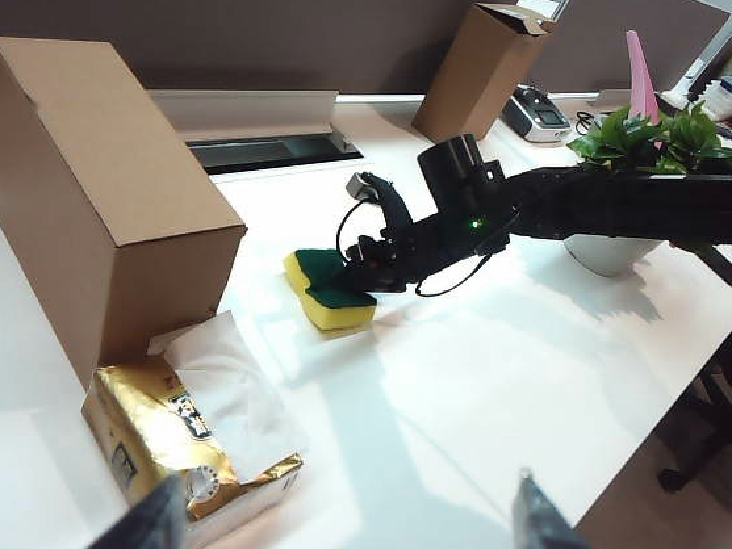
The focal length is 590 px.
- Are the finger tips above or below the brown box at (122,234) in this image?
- Below.
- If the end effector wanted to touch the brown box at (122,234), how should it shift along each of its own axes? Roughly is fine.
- Left: 7 inches, then down: 3 inches, then forward: 10 inches.
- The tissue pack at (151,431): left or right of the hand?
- Left.
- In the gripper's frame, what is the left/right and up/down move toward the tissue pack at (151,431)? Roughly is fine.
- Left: 7 inches, then down: 9 inches.
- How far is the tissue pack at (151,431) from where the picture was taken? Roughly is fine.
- Roughly 16 inches.
